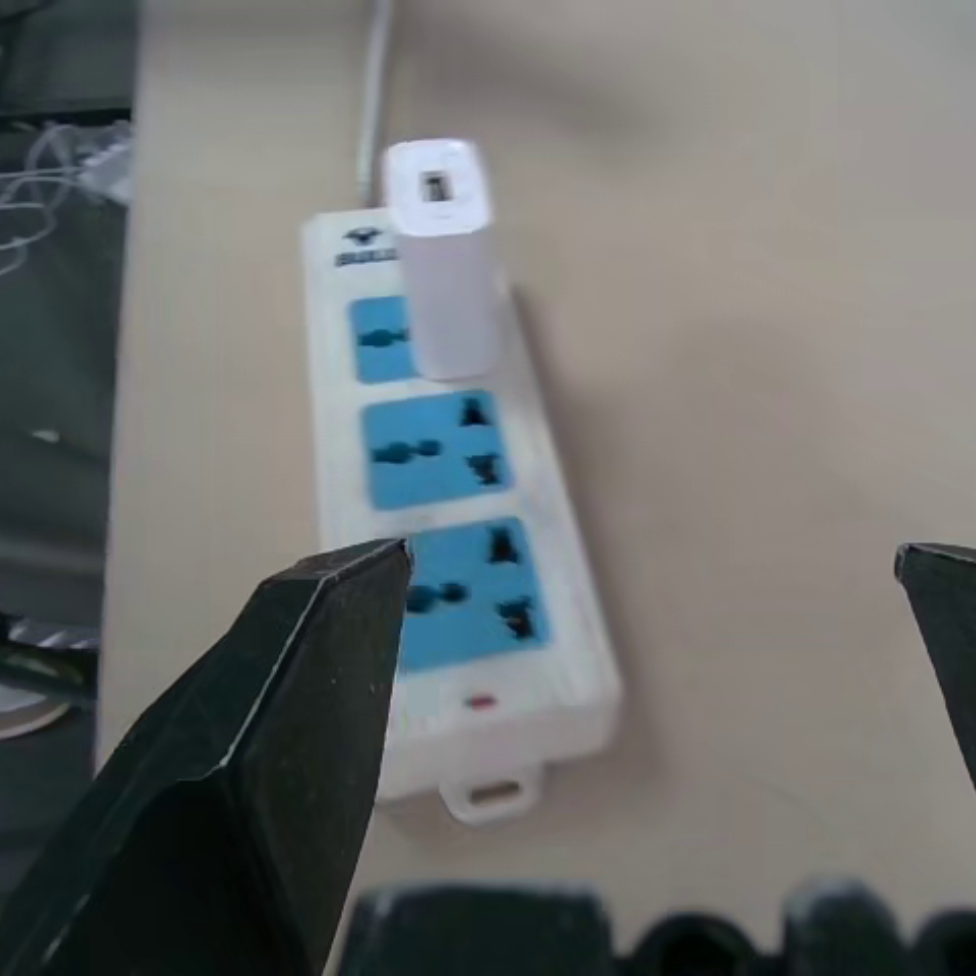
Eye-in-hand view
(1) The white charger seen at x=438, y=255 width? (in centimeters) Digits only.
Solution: 2.2
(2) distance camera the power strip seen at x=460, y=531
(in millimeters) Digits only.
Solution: 188
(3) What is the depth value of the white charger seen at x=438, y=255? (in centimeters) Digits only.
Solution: 18.7
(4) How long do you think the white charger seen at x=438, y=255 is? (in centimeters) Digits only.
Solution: 6.0
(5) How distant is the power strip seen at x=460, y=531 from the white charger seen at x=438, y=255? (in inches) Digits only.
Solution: 2.5
